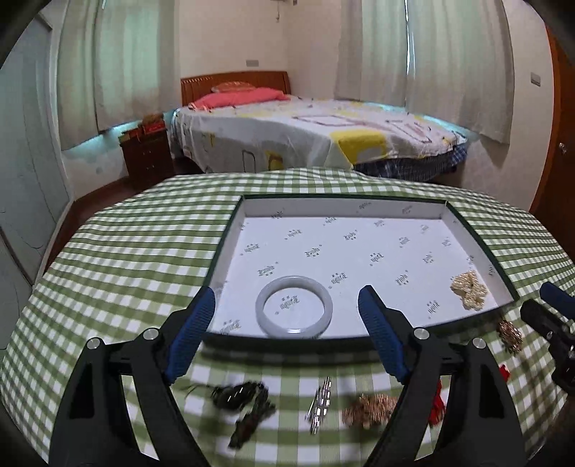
Query: Which sits in front relative to the camera, the spot at pixel (x=122, y=311) or the green checked tablecloth at (x=126, y=252)?
Result: the spot at pixel (x=122, y=311)
Query: How far from the camera would you say the spot at pixel (x=243, y=161) is?
Result: 86.0 cm
Query: Depth to the spot at pixel (x=293, y=77), please.
Result: 231.9 cm
Query: From where the camera sits, does the spot at pixel (x=148, y=257) lie nearer than the spot at pixel (x=395, y=304)?
Result: no
Query: If I'm looking through this camera, how far away is the spot at pixel (x=251, y=211)?
Result: 32.1 cm
